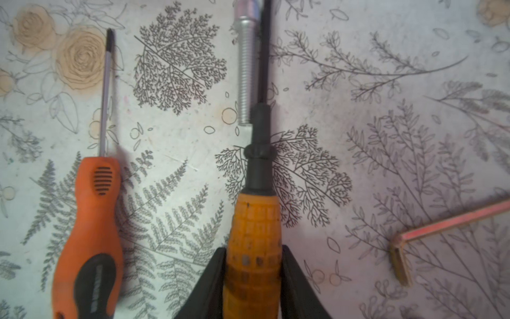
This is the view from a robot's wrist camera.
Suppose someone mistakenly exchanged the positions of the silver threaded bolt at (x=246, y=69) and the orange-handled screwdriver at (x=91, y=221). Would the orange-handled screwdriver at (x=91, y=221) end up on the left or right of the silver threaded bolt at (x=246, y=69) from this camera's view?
right
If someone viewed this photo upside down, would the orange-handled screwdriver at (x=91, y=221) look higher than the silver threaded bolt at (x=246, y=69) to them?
yes
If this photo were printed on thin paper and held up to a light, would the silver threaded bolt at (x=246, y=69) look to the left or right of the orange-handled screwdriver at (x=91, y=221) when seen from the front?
right
